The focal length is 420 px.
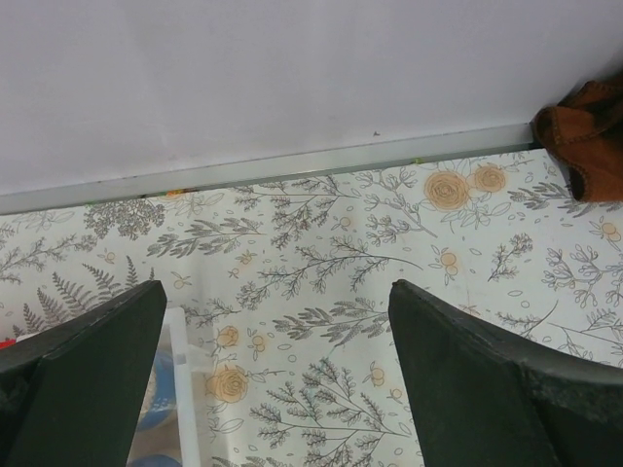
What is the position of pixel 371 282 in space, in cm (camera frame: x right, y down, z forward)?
(5.1, 4.3, 36.8)

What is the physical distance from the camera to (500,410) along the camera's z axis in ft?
0.25

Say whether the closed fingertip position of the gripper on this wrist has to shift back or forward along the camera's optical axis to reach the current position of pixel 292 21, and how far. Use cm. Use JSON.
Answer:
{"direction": "forward", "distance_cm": 12.3}

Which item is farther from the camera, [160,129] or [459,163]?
[459,163]

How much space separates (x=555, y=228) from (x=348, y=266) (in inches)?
7.17

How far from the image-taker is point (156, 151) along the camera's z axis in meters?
0.39

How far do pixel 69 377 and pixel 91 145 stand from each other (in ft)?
1.10

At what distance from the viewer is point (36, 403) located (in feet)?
0.22

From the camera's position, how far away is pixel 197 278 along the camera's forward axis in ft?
1.22

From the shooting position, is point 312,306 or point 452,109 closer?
point 312,306

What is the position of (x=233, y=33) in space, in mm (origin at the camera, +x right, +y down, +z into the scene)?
(-51, -130, 271)

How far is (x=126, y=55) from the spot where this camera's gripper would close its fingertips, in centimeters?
21.7

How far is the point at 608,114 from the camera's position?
0.39 metres

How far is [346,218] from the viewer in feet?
1.28

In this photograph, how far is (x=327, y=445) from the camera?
12.77 inches

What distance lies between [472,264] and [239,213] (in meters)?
0.21

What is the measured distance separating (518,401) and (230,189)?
356 mm

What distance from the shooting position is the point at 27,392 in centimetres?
6.6

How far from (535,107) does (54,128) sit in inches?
17.00

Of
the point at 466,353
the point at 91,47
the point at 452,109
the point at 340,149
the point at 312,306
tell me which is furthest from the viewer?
the point at 340,149

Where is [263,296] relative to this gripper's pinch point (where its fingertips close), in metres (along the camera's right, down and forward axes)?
(-0.029, 0.035, 0.217)

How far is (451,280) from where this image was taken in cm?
36.8

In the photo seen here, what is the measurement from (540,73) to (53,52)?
0.37 m

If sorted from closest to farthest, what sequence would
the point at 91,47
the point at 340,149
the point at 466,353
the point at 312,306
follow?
the point at 466,353 < the point at 91,47 < the point at 312,306 < the point at 340,149

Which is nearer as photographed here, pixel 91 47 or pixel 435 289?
pixel 91 47

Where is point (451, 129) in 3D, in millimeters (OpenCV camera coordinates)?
(137, -103, 430)

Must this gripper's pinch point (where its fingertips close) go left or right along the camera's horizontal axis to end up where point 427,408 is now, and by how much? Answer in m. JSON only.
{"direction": "right", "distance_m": 0.044}
